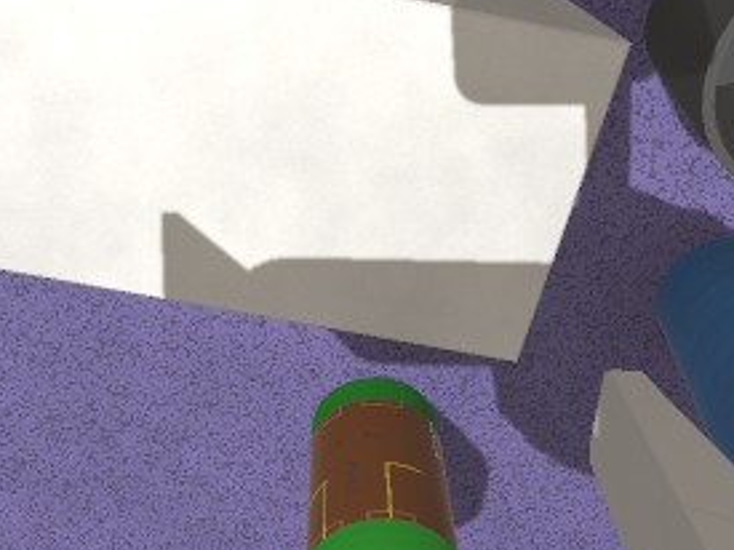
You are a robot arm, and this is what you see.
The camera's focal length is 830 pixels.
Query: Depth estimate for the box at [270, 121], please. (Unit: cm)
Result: 20.9
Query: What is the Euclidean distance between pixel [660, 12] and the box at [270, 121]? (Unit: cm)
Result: 13.8
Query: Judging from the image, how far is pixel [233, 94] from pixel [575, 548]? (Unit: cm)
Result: 28.5
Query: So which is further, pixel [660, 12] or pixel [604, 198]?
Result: pixel [604, 198]
